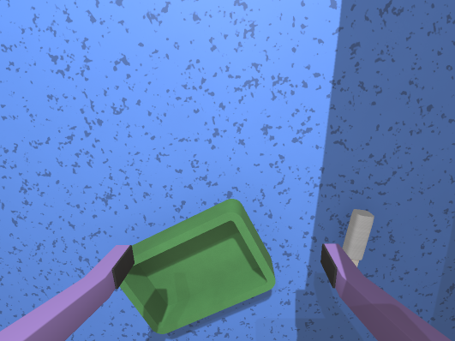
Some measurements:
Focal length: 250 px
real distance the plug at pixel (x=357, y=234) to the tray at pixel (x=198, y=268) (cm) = 13.9
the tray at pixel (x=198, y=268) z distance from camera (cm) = 22.5
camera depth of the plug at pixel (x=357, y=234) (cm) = 19.7
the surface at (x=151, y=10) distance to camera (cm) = 17.8
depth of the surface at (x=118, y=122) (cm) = 19.9
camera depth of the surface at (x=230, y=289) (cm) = 21.3
